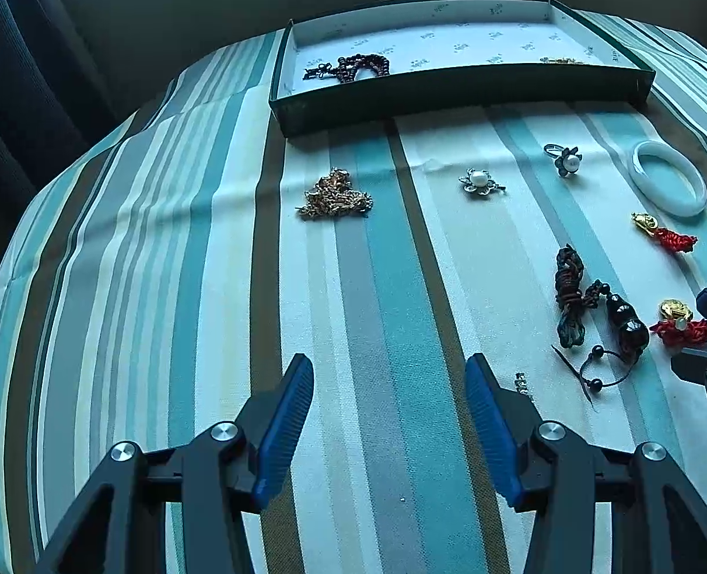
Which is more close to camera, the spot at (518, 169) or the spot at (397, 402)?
the spot at (397, 402)
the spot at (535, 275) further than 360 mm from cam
no
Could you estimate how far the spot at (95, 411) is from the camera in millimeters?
approx. 172 mm
